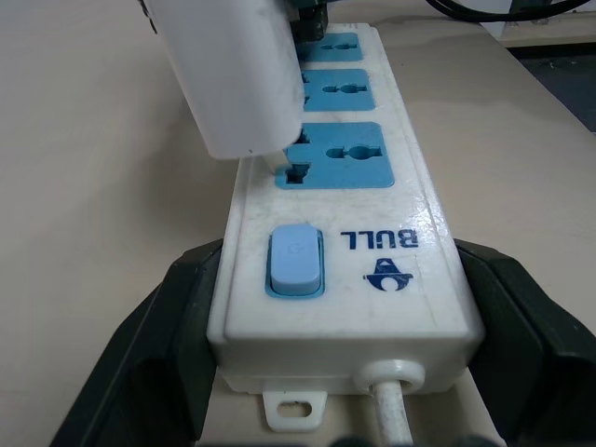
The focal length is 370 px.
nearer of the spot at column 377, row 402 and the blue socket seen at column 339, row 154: spot at column 377, row 402
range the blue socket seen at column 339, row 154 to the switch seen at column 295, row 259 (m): 0.047
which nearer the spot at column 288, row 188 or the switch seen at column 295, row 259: switch seen at column 295, row 259
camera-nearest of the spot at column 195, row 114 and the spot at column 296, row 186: spot at column 195, row 114
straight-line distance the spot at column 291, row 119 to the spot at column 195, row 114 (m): 0.022
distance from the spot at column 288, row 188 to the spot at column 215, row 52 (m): 0.042
